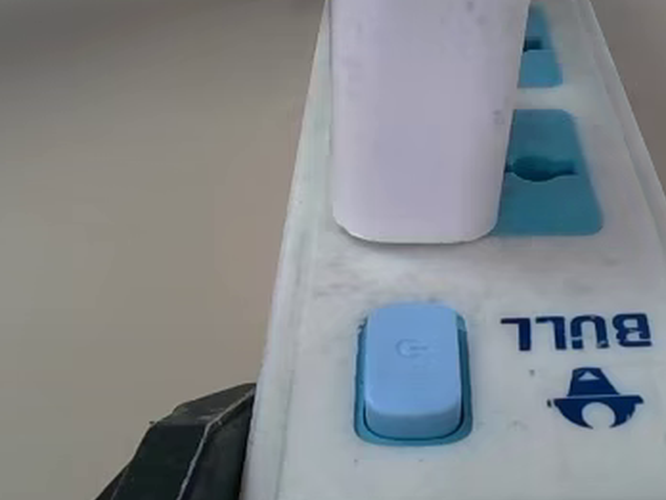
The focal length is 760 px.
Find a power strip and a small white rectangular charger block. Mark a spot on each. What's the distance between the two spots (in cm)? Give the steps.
Power strip: pixel (498, 341), depth ≈ 8.8 cm
Small white rectangular charger block: pixel (418, 64), depth ≈ 8.1 cm
Gap in the image plane ≈ 3.1 cm
Depth gap = 8.8 − 8.1 = 0.7 cm
Straight-line distance = √(gap in the image plane² + depth gap²) = √(3.1² + 0.7²) = 3.2 cm
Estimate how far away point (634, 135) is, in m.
0.119
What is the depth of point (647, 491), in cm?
7.4
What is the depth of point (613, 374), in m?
0.084
